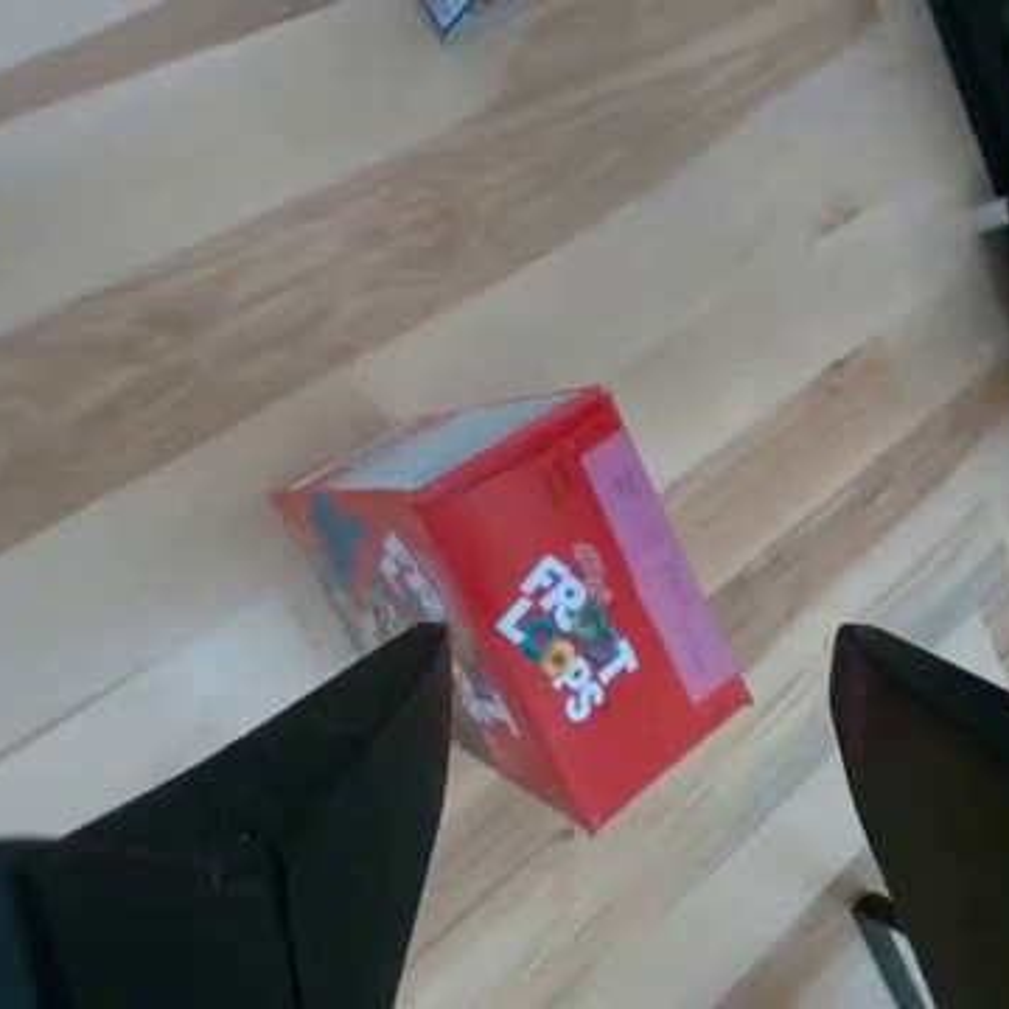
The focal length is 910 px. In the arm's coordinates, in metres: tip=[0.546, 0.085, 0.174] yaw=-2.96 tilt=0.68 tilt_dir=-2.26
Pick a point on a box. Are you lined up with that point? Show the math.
Box: at (486, 528)
Spot straight below the gripper: (275, 608)
Gap right in the image ≈ 0.004 m
Gap up in the image ≈ 0.019 m
Image right, in the arm's axes = (cos(yaw), sin(yaw)) = (cos(-2.96), sin(-2.96)) = (-0.984, -0.181)
Image up, in the arm's axes = (-sin(yaw), cos(yaw)) = (0.181, -0.984)
Move = gap right * image right + gap up * image up = 0.004 * (-0.984, -0.181) + 0.019 * (0.181, -0.984) = (0.000, -0.019) m
Target = tip + move = (0.546, 0.085) + (0.000, -0.019) = (0.546, 0.066) m
Distance to move = sqrt(0.000^2 + (-0.019)^2) = 0.019 m
Lined up (within 0.02 m)? 0.019 < 0.02, so yes
